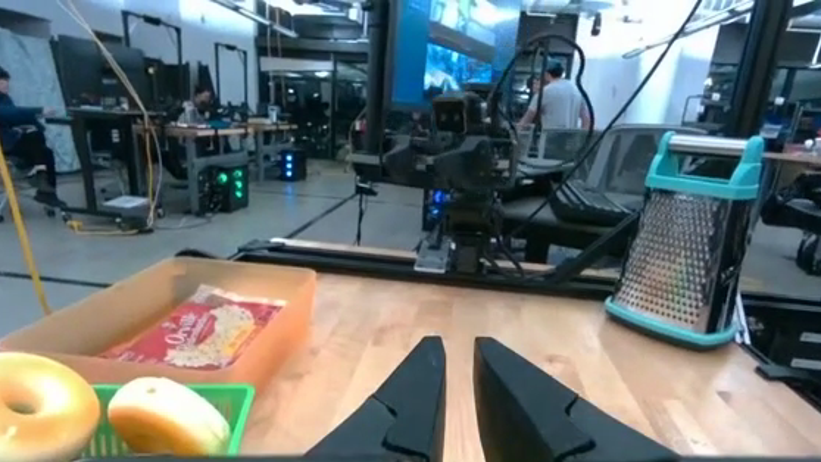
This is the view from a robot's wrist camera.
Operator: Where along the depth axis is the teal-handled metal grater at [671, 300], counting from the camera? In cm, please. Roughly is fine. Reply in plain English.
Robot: 60 cm or so.
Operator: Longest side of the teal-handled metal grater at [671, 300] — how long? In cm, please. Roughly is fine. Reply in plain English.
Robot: Around 25 cm, longest side.
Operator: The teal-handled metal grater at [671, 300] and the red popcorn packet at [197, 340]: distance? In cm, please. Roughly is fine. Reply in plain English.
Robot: ~55 cm
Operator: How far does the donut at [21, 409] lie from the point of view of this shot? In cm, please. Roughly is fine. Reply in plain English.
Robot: Looks like 28 cm.
